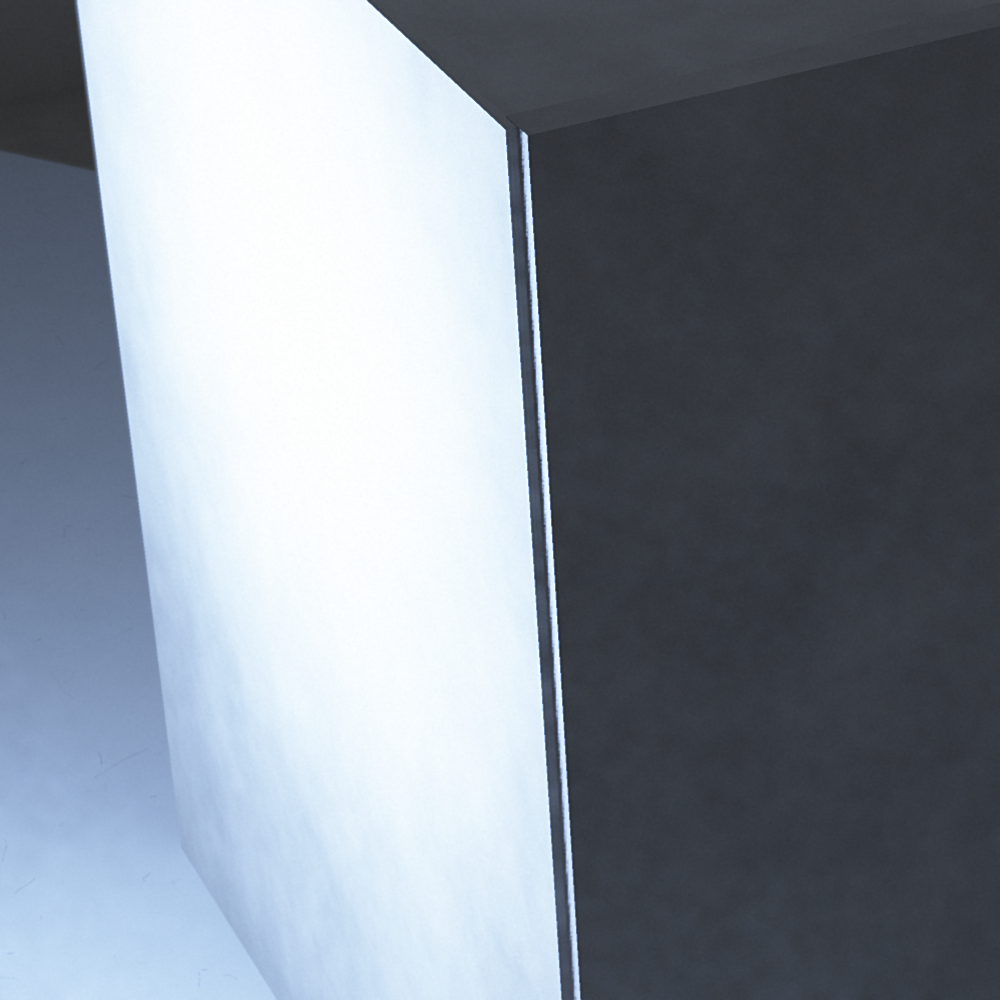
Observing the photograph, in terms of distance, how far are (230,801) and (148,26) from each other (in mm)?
353

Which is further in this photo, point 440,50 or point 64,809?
point 64,809

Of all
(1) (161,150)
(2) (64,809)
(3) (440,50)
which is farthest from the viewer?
(2) (64,809)

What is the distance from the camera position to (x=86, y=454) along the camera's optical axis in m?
2.047

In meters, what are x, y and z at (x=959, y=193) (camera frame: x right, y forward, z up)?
(0.138, 1.160, 0.092)

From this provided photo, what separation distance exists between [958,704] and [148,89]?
411mm

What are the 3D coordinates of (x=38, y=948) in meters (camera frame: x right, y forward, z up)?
(-0.199, 1.667, -0.193)

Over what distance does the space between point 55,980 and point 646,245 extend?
0.636 metres

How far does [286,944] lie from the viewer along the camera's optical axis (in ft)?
5.200

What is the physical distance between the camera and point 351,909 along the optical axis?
1.473 meters

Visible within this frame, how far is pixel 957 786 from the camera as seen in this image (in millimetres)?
1266

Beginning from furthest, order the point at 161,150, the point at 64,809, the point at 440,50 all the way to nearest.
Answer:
the point at 64,809, the point at 161,150, the point at 440,50

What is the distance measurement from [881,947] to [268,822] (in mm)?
355

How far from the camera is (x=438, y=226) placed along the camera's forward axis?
1174 millimetres

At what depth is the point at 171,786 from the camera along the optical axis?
1.770 metres

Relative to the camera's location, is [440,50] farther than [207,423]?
No

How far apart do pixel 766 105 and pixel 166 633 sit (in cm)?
60.0

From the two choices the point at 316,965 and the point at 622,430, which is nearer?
the point at 622,430

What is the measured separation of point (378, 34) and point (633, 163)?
114mm

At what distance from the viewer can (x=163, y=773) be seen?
5.837 ft

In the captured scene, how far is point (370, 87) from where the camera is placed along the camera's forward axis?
3.945 feet

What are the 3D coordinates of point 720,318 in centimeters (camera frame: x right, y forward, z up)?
(6.5, 114.6, 5.4)

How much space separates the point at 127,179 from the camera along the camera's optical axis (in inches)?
59.80
